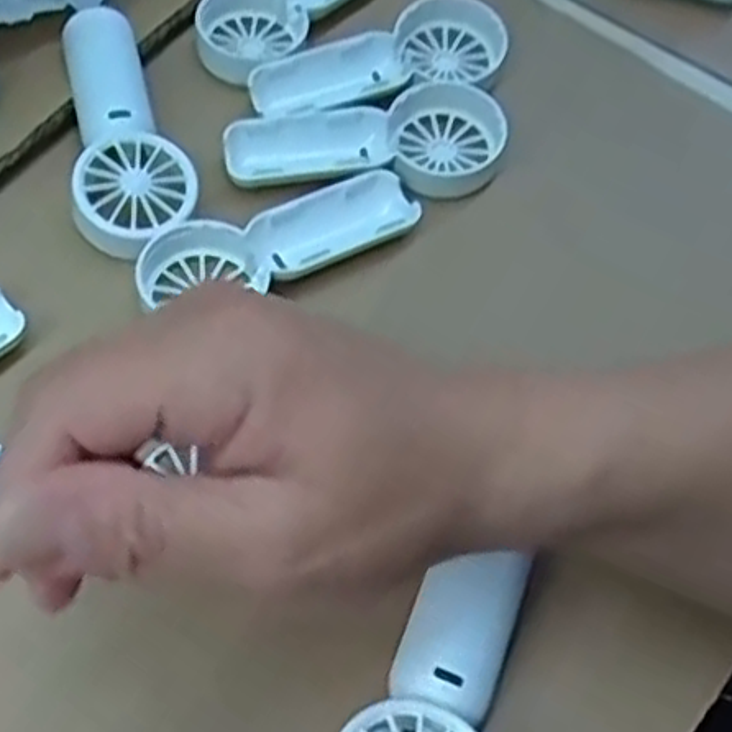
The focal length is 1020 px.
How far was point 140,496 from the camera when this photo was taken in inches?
8.32

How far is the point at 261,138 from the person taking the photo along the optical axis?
0.408 m

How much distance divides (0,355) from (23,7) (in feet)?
0.496

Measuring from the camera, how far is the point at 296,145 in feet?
1.338

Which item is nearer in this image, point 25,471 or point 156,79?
point 25,471

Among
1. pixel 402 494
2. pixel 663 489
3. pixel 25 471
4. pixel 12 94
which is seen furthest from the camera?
pixel 12 94

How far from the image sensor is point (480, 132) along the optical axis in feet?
1.389

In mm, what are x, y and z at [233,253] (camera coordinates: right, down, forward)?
(-50, -42, 381)

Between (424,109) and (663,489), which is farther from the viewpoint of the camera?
(424,109)

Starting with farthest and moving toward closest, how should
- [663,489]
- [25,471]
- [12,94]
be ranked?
1. [12,94]
2. [663,489]
3. [25,471]

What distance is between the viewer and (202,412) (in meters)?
0.216

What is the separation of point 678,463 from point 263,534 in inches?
4.64

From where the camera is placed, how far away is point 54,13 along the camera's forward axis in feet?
1.347

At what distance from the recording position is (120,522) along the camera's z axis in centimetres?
20.7

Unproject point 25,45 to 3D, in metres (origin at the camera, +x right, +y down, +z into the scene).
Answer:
(-0.138, -0.130, 0.403)

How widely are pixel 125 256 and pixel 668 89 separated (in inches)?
9.93

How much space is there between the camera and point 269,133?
40.8cm

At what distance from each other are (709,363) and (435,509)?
0.123 meters

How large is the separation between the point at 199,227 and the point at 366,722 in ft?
0.616

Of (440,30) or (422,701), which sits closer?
(422,701)

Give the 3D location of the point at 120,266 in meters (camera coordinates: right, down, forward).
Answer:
(-0.093, -0.038, 0.381)

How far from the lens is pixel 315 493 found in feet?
0.731
